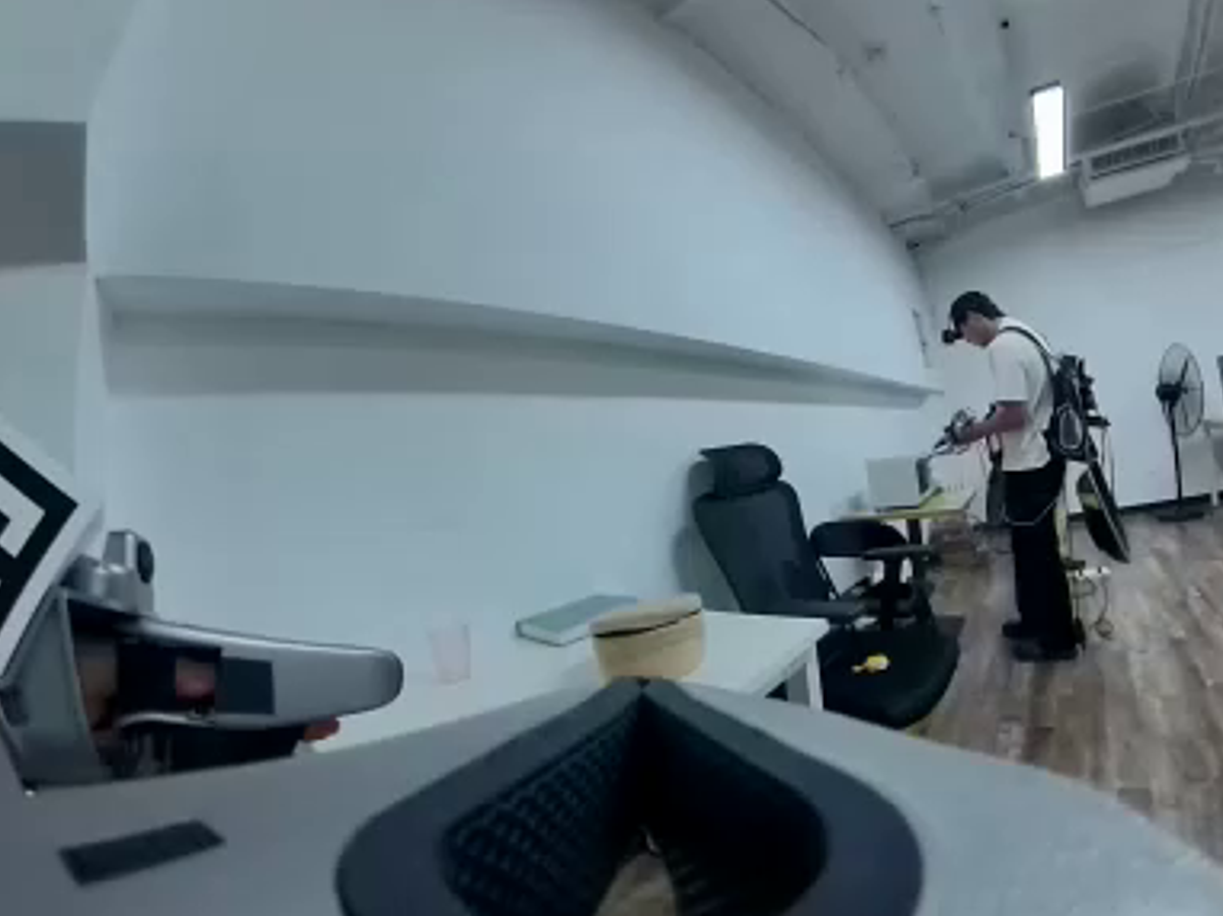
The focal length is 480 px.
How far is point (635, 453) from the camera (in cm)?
146.7
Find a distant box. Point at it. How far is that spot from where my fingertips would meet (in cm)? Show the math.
Where the fingertips would meet: at (613, 668), depth ≈ 10.7 cm
Distant box: at (648, 638), depth ≈ 72.9 cm
Forward = object depth − fingertip depth = 72.9 − 10.7 = 62.2 cm
Right of the fingertips ≈ 1.4 cm
Down from the fingertips ≈ 25.9 cm
Distance = √(forward² + right² + down²) = √(62.2² + 1.4² + 25.9²) = 67.4 cm
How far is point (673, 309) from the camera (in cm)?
147.0
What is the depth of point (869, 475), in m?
2.431
